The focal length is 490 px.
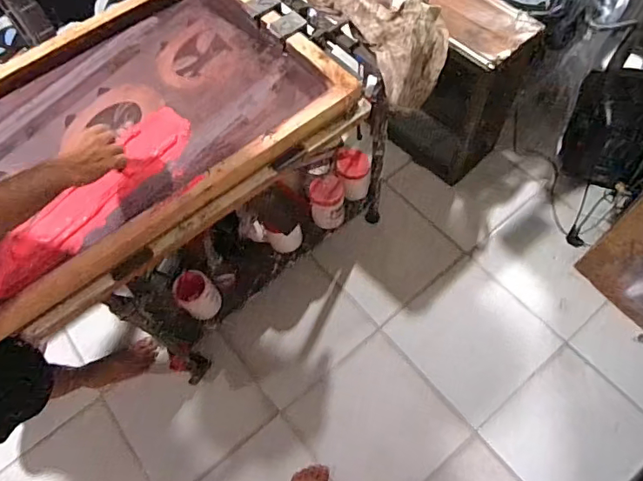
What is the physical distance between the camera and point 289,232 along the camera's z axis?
4.900 ft

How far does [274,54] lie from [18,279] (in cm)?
70.1

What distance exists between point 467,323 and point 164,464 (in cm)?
105.0

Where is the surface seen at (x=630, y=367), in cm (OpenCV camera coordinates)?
(96.3, 39.6, 155.6)

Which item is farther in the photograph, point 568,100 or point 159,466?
point 568,100

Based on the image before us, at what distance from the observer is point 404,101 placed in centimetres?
116.5

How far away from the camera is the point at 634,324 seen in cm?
153.1

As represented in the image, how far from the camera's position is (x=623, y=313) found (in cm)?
154.4

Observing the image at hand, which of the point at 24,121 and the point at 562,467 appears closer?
the point at 24,121

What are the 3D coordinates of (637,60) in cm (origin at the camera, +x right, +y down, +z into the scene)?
(129.0, -73.6, 202.8)

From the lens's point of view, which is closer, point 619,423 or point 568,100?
point 619,423

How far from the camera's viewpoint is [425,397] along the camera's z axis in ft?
4.849

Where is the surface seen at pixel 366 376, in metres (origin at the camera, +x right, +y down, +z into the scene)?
(0.139, 0.419, 1.524)

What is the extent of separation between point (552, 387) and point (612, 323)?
291mm

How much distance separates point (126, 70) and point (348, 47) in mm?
525

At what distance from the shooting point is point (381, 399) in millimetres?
1490

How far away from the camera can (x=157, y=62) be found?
3.725ft

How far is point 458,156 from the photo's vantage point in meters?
1.655

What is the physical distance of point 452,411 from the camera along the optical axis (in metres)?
1.453

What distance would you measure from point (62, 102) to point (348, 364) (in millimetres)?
1070

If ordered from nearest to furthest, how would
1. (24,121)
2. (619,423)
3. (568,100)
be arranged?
1. (24,121)
2. (619,423)
3. (568,100)

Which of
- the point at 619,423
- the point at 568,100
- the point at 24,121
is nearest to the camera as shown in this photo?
the point at 24,121

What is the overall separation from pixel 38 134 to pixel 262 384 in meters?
0.948
